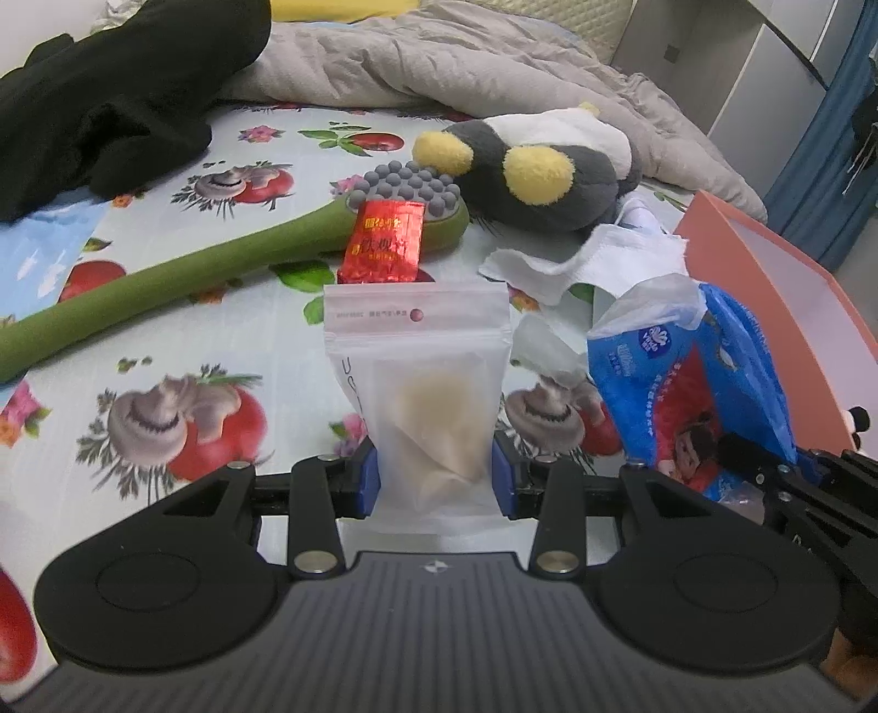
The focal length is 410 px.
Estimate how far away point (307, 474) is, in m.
0.09
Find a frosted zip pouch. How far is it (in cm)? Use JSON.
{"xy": [418, 355], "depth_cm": 15.4}
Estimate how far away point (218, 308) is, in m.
0.26
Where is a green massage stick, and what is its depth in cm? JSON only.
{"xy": [196, 266], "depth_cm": 24.8}
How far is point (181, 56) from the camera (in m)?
0.30
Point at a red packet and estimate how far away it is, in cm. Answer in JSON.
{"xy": [382, 251], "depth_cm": 28.3}
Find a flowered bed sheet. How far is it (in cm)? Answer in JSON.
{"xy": [226, 372], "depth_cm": 23.0}
